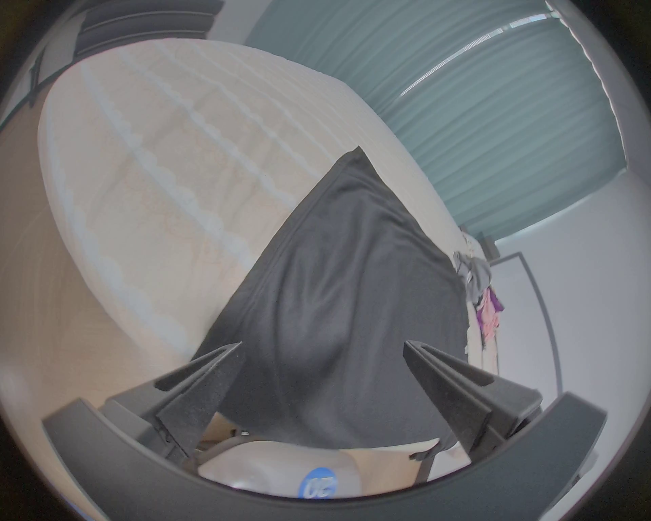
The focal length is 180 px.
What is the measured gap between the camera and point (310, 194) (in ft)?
0.644

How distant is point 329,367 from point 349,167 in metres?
0.291

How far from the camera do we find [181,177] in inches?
4.38

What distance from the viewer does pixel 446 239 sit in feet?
2.147

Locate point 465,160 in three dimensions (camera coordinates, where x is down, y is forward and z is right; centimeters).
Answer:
(-86.9, 114.4, 121.1)

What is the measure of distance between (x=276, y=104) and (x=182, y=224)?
0.275m

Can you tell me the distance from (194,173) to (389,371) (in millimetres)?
277

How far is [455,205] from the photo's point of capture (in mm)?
1455

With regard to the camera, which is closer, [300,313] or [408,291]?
[300,313]

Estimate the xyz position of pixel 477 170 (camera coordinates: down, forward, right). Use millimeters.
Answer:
(-798, 1142, 1337)

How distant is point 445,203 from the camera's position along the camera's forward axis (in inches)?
58.54

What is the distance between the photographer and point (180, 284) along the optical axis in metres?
0.094

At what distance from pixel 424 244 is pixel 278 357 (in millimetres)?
383

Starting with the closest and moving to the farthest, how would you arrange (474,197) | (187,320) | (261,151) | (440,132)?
(187,320) < (261,151) < (440,132) < (474,197)

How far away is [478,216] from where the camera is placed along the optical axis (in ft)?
4.640

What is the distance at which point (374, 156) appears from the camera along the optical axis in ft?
1.395

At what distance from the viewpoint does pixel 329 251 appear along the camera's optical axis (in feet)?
0.586

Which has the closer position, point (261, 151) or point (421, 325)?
point (261, 151)

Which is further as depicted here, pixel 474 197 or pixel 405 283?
pixel 474 197

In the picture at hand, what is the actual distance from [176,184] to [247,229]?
0.071m

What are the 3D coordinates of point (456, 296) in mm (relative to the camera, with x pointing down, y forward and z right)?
(106, 441, 385)

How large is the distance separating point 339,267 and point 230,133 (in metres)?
0.193

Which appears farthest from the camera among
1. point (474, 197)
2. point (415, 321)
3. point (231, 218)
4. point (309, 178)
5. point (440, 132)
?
point (474, 197)
